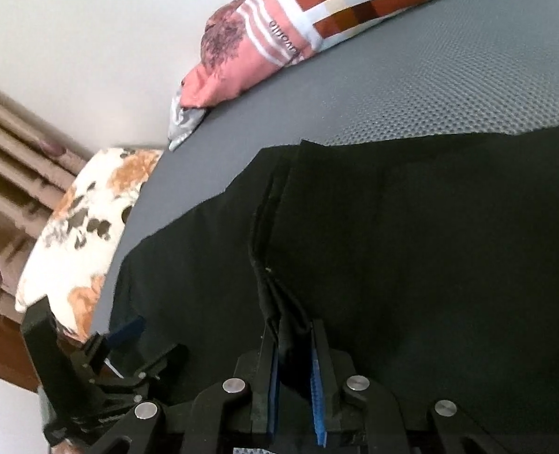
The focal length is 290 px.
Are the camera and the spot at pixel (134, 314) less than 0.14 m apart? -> No
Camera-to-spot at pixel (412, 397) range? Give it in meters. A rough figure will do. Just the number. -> 0.10
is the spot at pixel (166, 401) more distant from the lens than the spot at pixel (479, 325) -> Yes
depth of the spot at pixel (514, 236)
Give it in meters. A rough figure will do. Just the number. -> 0.10
